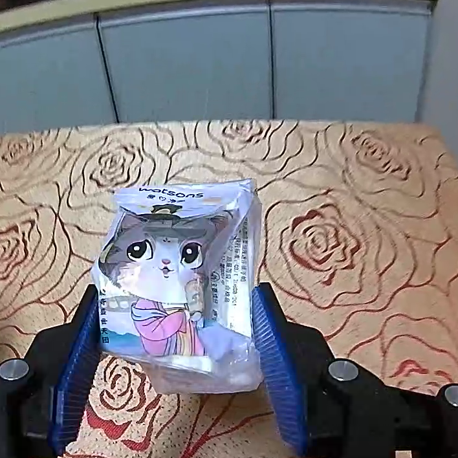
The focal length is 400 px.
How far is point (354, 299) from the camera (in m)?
0.237
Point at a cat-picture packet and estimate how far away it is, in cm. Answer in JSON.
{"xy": [176, 279], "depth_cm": 10.7}
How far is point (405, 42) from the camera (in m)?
0.739
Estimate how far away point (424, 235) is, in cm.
26.8
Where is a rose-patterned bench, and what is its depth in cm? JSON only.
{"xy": [409, 227], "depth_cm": 27.7}
